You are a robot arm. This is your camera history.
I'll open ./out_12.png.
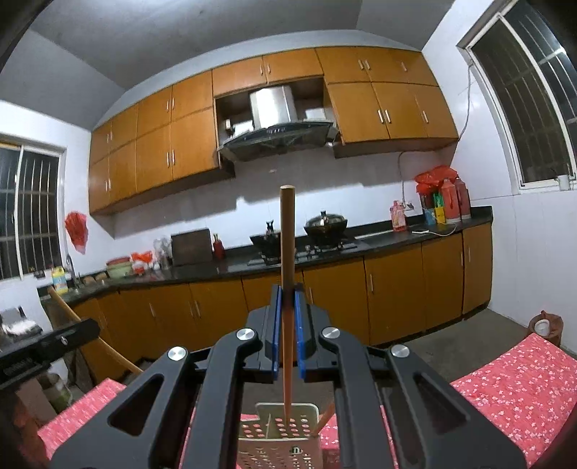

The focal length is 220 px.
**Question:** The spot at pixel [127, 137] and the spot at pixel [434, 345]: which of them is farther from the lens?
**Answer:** the spot at pixel [127, 137]

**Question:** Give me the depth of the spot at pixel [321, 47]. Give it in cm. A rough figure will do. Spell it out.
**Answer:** one hundred forty-one centimetres

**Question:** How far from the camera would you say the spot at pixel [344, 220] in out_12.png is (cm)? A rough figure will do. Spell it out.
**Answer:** one hundred fifty-one centimetres

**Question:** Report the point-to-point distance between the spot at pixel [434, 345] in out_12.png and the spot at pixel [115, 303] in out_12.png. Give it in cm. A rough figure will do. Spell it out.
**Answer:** two hundred forty-four centimetres

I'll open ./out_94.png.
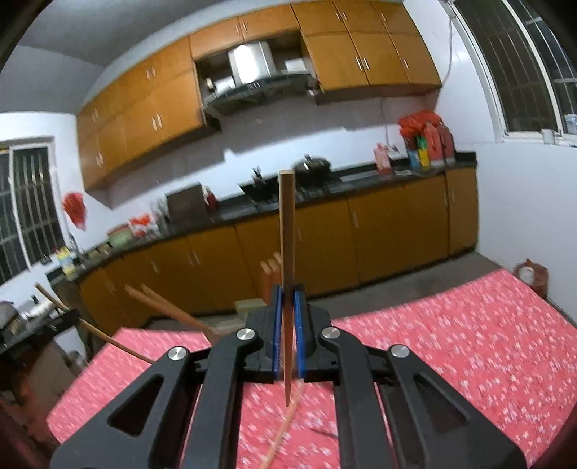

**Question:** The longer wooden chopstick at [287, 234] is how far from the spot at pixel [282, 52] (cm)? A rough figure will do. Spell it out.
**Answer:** two hundred twenty-one centimetres

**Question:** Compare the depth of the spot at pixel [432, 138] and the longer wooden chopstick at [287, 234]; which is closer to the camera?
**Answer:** the longer wooden chopstick at [287, 234]

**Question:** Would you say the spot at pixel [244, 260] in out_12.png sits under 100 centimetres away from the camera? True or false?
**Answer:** false

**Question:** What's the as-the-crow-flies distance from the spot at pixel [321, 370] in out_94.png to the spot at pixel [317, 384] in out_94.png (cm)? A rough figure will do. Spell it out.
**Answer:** thirty-three centimetres

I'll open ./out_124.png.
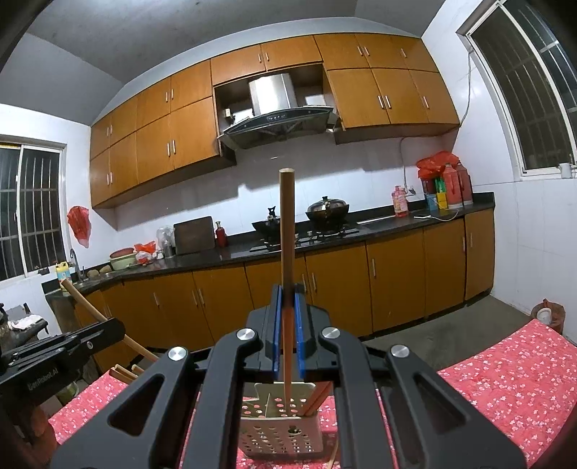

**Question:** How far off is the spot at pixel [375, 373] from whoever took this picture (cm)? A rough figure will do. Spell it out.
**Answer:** six centimetres

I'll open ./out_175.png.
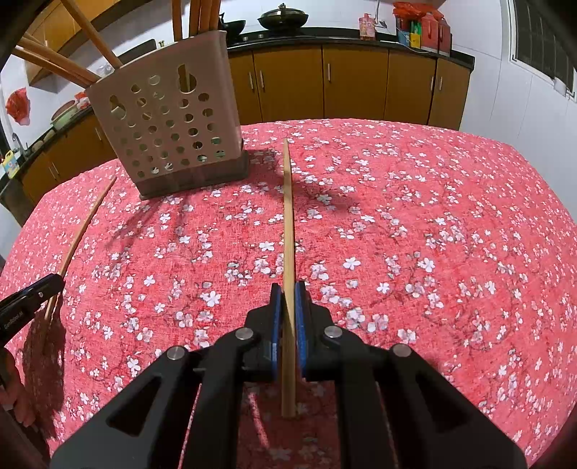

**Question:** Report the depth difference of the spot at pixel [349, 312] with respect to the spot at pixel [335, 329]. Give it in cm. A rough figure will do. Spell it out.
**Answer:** four centimetres

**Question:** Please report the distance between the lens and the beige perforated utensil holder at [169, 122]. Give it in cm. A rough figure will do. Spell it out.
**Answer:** fifteen centimetres

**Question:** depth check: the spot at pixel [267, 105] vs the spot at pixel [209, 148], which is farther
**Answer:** the spot at pixel [267, 105]

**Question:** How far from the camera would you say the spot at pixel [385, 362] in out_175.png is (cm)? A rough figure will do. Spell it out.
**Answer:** seven centimetres

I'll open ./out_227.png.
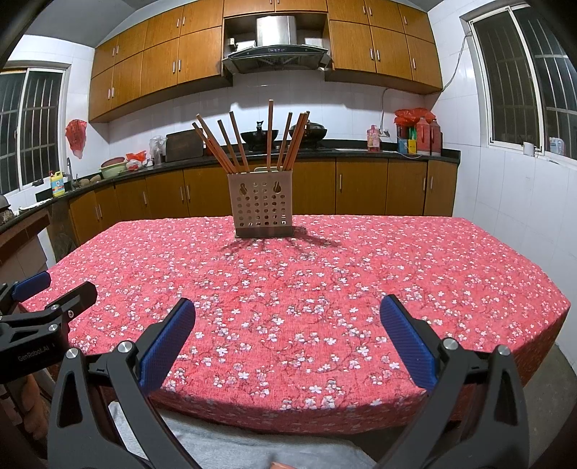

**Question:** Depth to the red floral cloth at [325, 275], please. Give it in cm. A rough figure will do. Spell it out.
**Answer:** thirty-four centimetres

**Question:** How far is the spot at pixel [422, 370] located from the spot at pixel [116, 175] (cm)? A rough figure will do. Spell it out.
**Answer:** two hundred thirty-three centimetres

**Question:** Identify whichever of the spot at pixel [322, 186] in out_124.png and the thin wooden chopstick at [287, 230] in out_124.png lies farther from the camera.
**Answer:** the spot at pixel [322, 186] in out_124.png

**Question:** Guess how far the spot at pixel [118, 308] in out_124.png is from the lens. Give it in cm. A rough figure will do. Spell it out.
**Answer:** one hundred thirty-four centimetres

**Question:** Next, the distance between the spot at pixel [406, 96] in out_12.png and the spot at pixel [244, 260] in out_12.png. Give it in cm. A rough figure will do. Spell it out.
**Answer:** one hundred ninety centimetres

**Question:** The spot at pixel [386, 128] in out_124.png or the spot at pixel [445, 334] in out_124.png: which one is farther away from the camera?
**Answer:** the spot at pixel [386, 128] in out_124.png

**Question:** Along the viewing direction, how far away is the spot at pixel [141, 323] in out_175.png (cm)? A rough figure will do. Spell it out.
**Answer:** twelve centimetres

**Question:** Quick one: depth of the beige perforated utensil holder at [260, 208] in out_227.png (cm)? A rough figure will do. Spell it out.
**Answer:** forty-six centimetres

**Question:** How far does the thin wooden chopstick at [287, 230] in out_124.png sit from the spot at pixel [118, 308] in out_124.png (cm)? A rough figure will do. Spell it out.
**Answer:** one hundred ninety-five centimetres

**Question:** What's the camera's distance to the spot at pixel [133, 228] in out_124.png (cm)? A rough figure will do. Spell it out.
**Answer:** two hundred three centimetres

